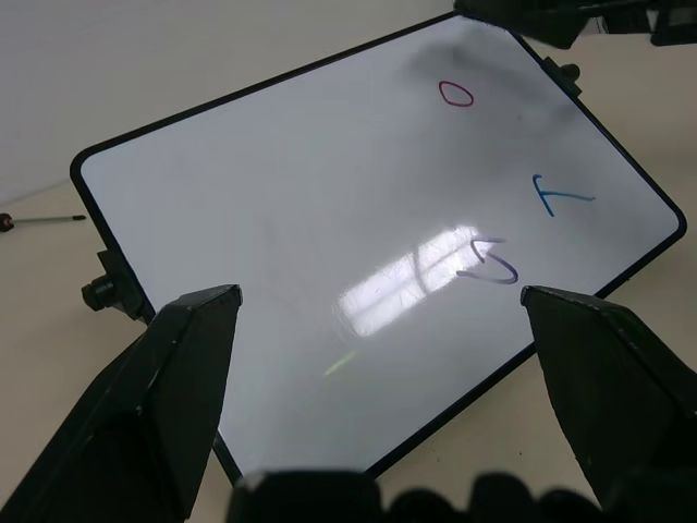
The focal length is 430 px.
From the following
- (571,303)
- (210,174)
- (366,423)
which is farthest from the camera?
(210,174)

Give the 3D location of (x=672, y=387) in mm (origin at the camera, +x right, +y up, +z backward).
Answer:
(46, -17, -61)

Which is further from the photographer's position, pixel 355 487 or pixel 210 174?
pixel 210 174

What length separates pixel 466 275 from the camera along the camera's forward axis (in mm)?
218

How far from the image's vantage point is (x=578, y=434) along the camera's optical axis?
8.0 centimetres

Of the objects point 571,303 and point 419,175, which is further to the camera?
point 419,175

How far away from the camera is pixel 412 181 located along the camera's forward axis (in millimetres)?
232

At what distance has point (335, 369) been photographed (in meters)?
0.192

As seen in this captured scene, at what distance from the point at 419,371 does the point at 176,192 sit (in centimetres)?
14.4

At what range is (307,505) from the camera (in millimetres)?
48

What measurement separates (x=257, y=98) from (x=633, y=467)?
22.7 cm

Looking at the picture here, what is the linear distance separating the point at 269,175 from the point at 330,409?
11.7 cm

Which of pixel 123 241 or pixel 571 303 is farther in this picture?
pixel 123 241

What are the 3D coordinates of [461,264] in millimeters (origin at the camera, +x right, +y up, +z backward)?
(57, 1, -219)

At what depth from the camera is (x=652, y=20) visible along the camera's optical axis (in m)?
0.187

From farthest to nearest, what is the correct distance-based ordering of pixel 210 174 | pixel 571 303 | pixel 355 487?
pixel 210 174 > pixel 571 303 > pixel 355 487

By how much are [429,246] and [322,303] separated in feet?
0.206

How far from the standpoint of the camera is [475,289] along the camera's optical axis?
215 millimetres

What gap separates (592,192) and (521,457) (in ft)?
0.520

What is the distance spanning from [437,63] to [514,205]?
103mm

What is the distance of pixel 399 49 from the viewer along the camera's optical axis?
264 mm

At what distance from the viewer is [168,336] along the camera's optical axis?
0.070m

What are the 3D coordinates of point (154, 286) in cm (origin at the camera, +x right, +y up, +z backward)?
(-8.7, -0.9, -19.1)
